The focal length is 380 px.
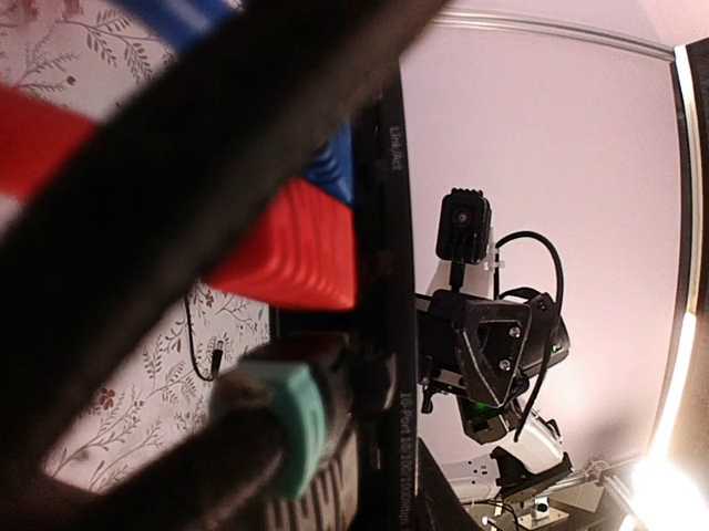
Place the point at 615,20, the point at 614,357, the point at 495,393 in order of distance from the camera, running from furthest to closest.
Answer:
the point at 614,357 > the point at 615,20 > the point at 495,393

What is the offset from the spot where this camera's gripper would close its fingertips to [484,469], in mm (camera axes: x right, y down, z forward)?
(198, 259, 384)

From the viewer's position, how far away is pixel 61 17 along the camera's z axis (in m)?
0.13

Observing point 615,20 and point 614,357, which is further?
point 614,357

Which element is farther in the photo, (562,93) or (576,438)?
(576,438)

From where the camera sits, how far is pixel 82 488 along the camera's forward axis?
0.14 m

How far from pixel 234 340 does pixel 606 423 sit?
88.5 centimetres

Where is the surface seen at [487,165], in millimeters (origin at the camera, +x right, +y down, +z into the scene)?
(253, -175, 653)

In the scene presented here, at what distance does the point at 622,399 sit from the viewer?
719 mm

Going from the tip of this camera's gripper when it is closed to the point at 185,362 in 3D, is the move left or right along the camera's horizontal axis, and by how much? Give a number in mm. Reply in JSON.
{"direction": "left", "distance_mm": 140}

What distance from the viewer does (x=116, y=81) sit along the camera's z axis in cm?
19.4

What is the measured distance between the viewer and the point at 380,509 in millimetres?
61

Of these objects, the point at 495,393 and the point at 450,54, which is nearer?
the point at 495,393

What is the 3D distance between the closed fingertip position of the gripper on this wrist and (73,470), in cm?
15.9

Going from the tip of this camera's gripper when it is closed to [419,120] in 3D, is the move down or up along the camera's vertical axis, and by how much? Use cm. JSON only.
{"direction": "up", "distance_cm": 30.4}

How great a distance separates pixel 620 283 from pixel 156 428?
86.6 centimetres

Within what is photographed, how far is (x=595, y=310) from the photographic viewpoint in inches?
27.27

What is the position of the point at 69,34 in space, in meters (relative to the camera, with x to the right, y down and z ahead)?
(-0.154, -0.124, 0.141)

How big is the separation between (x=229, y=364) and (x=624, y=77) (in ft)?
3.04

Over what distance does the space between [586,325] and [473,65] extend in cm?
58.4

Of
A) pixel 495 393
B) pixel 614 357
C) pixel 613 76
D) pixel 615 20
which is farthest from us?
pixel 614 357

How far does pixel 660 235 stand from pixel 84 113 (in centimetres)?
100.0

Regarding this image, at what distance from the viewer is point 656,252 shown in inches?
26.51

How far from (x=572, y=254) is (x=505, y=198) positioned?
7.52 inches

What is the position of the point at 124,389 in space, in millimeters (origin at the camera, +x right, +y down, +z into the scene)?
(-142, 81, 198)

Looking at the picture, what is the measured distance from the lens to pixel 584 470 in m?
0.73

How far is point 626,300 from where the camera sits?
0.69 meters
